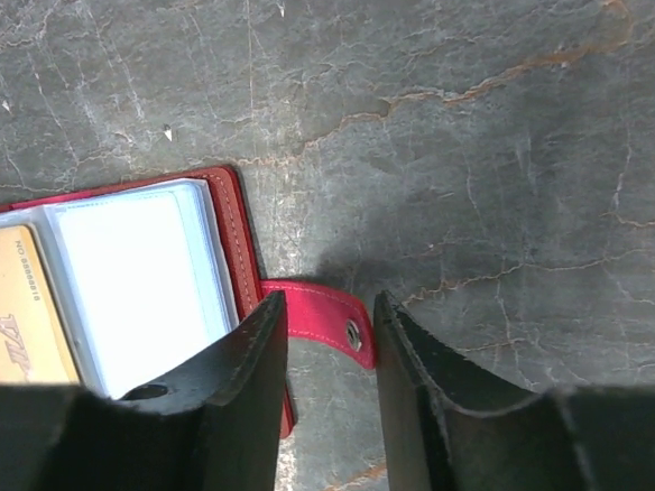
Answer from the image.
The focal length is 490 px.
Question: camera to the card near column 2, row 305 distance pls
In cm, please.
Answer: It's 19.9 centimeters away.

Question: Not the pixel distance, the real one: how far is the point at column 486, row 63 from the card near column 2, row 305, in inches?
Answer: It comes to 8.0 inches.

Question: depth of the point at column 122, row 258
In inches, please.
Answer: The depth is 7.0 inches.

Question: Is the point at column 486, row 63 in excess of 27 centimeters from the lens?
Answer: nope

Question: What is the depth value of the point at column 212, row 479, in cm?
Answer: Close to 6.1 centimeters.

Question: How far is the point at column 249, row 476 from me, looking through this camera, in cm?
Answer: It's roughly 8.3 centimeters from the lens.

